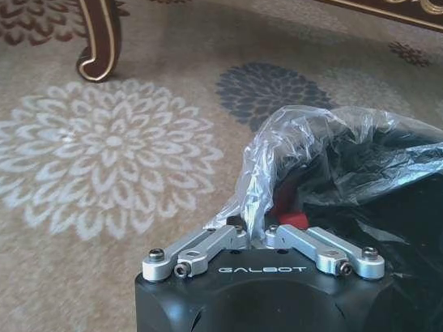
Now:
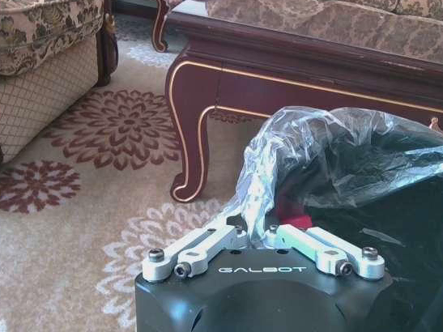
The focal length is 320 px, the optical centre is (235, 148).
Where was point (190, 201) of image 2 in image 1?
[103, 80]
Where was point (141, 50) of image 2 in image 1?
out of view
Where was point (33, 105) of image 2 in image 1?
out of view
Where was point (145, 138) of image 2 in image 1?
[49, 12]
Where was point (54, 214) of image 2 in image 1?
out of view
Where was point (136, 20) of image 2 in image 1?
out of view
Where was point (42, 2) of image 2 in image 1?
out of view
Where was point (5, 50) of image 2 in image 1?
out of view
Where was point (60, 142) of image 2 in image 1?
out of view
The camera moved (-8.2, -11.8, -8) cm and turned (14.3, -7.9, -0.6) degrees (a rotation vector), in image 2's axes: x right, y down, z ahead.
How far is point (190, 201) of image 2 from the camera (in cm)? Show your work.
Same point in image 1: (103, 80)
Lens distortion: small
Without the rotation = (103, 80) rotated by (-14.3, 7.9, 0.6) degrees = (155, 161)
Parallax in y = 161 - 201 = -40 px
Pixels from centre = 161 - 148 = 13 px
Depth = (focal length * move down - pixels from centre * move ahead) / parallax = (320 * (-11.8) - 13 * (-8)) / (-40) = (-3776 - (-104)) / (-40) = -3672 / (-40) = 91.8 cm
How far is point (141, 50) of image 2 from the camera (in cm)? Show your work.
Same point in image 1: out of view, so can't triangulate
Depth ~ 189.2 cm
